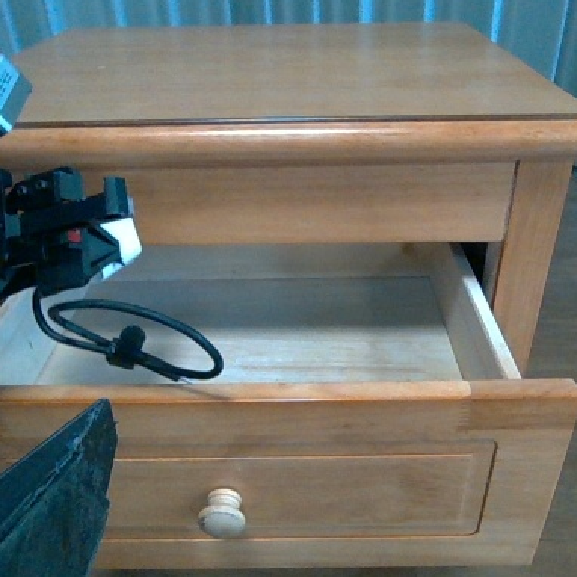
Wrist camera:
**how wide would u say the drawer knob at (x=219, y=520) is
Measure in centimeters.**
2.3

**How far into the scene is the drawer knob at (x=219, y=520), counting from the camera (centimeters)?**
32.3

